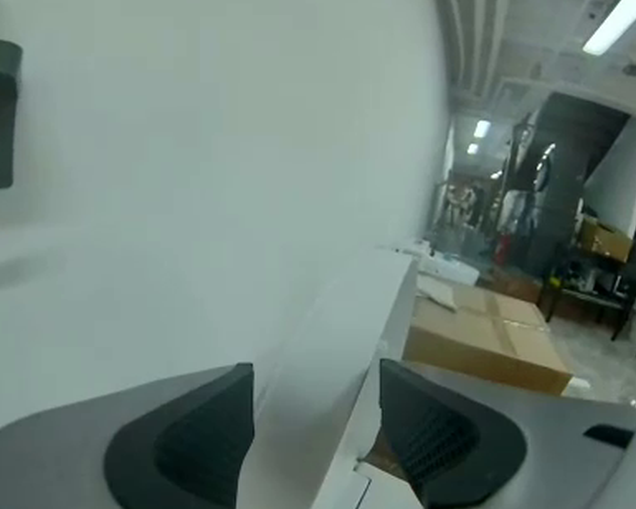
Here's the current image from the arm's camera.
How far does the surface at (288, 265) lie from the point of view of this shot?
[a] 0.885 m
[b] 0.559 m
[b]
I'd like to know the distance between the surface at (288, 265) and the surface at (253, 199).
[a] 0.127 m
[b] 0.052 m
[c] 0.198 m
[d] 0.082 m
[c]
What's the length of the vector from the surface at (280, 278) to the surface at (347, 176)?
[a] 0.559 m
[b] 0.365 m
[b]
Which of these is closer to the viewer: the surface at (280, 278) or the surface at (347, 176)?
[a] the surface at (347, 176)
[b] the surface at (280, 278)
[b]
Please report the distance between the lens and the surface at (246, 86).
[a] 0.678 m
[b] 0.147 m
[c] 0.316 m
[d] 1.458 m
[c]
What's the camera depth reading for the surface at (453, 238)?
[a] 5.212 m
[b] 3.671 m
[b]
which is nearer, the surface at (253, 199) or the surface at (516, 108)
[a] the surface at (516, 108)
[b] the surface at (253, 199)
[b]
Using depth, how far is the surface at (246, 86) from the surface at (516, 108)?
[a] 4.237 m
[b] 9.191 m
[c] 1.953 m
[a]
